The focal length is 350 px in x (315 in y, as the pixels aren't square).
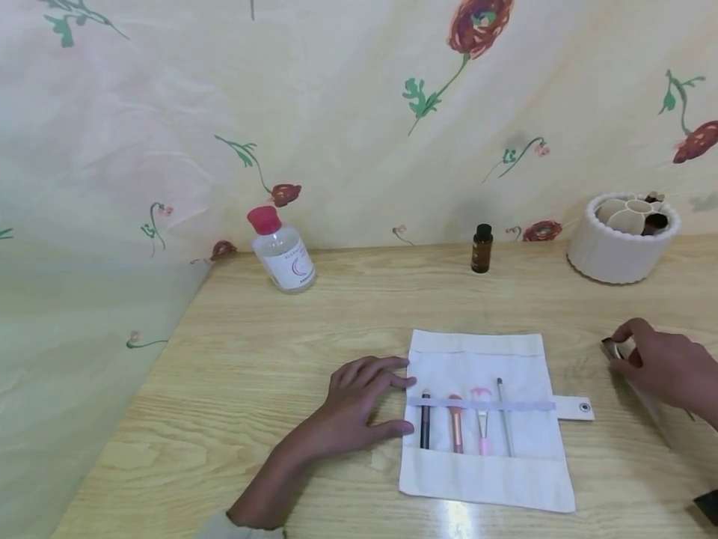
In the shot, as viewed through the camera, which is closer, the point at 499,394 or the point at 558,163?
the point at 499,394

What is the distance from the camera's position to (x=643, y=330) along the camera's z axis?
0.388m

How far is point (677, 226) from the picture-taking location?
17.95 inches

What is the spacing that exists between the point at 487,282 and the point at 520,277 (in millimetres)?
58

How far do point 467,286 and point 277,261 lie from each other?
1.054 feet

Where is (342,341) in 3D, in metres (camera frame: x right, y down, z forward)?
(-0.026, 0.125, 0.565)

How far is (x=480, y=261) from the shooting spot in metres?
0.589

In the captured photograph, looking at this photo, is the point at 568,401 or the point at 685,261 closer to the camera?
the point at 568,401

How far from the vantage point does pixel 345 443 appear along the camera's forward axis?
0.409 m

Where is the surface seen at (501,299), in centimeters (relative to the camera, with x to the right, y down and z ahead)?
(23.3, 5.5, 56.1)

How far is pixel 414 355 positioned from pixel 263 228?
1.025ft

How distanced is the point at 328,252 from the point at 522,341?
0.408 m

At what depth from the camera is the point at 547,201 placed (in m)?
0.565

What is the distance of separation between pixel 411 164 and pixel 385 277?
22.8 cm

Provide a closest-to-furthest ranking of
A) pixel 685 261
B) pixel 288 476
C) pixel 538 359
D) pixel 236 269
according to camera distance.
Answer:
pixel 288 476
pixel 538 359
pixel 685 261
pixel 236 269

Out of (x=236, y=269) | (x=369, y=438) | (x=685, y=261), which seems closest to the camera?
(x=369, y=438)

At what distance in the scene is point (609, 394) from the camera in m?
0.424

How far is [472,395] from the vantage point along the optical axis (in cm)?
45.1

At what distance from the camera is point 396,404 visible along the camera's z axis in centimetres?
47.3

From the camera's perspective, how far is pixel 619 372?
40.9cm

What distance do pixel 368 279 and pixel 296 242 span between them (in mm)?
148

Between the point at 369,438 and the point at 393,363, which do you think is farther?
the point at 393,363

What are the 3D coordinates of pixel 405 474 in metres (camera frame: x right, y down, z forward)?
(0.053, 0.260, 0.402)
